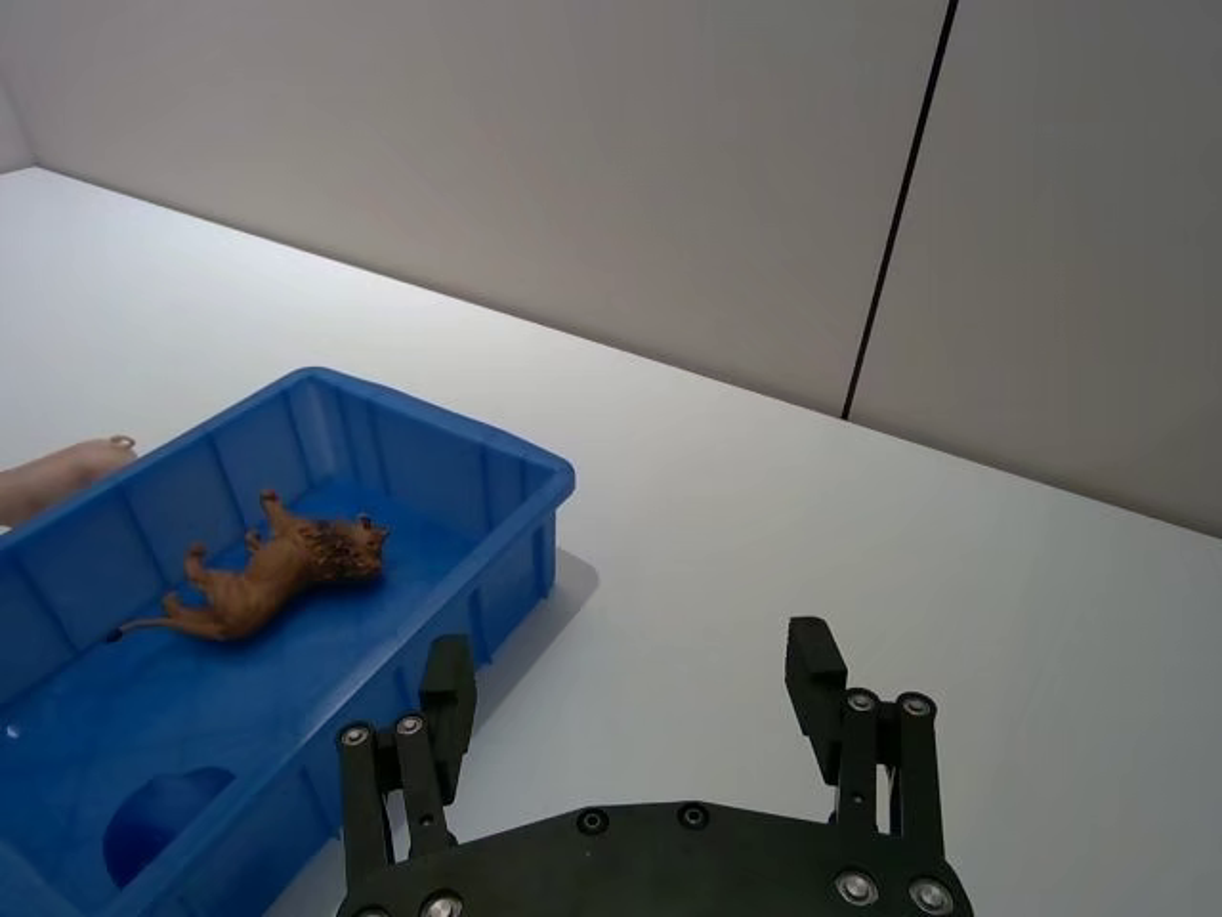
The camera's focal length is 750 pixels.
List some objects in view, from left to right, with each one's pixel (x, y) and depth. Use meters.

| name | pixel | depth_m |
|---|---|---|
| blue plastic bin | [90, 726] | 0.313 |
| blue ball | [163, 807] | 0.242 |
| brown lion figurine | [300, 554] | 0.367 |

